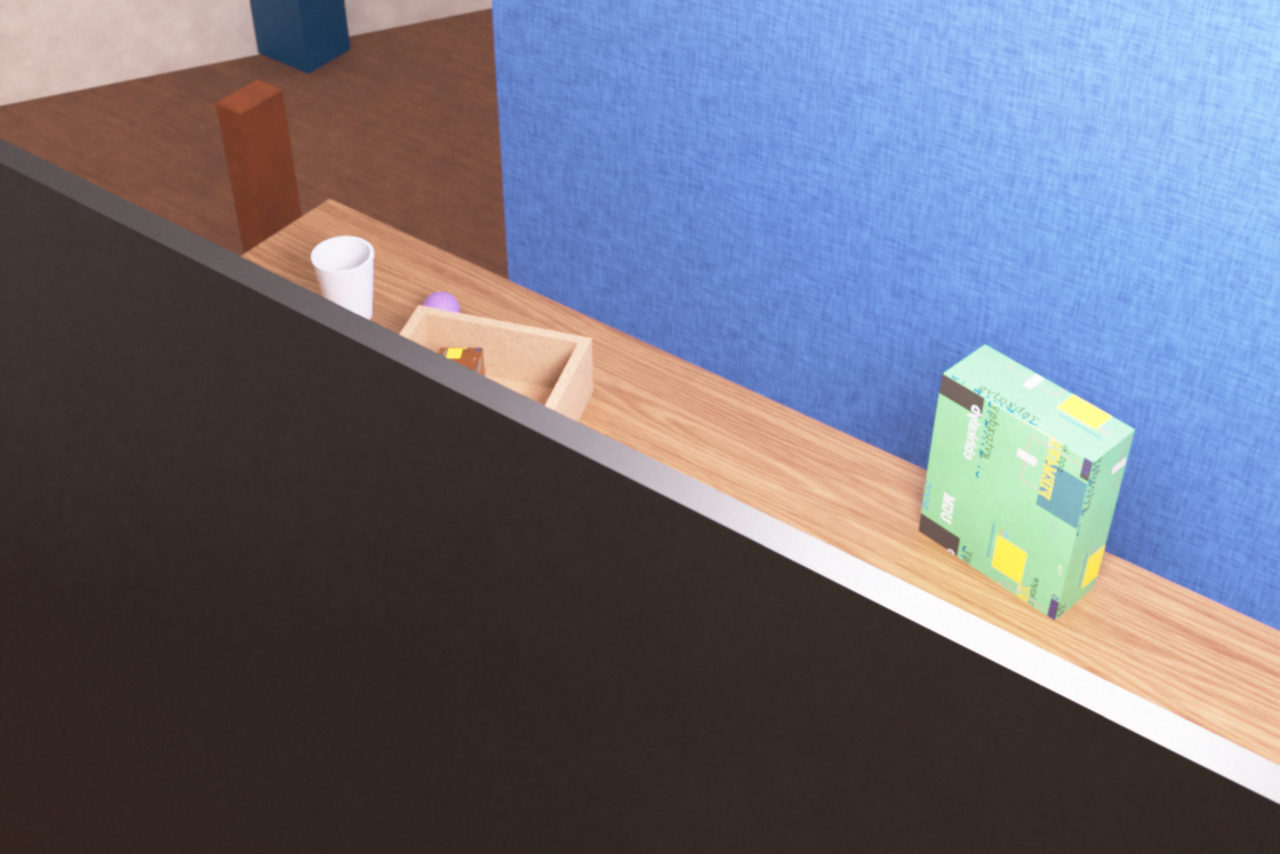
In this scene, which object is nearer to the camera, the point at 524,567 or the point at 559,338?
the point at 524,567

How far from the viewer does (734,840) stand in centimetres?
106.9

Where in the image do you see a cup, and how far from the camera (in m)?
(346, 273), 1.911 m

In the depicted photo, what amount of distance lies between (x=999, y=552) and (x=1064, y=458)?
0.522ft

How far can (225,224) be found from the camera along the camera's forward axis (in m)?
3.744

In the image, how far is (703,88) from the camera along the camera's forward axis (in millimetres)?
2160

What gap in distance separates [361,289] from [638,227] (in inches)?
21.60

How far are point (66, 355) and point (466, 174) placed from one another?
2.681 m

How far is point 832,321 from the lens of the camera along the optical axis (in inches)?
88.44

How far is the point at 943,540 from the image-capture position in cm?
170.1

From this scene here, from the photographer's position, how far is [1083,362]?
6.674 ft

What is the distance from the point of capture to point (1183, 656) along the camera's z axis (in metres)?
1.600

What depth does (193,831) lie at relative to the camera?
5.476 feet

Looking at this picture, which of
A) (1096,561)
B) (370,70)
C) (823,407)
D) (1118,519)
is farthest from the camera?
(370,70)

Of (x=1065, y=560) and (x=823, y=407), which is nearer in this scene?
(x=1065, y=560)

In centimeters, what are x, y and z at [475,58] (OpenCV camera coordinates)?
(-41.2, -92.4, 429.1)

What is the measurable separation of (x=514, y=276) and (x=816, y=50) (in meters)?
0.734

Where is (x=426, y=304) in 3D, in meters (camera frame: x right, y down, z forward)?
(-0.243, -0.139, 1.948)
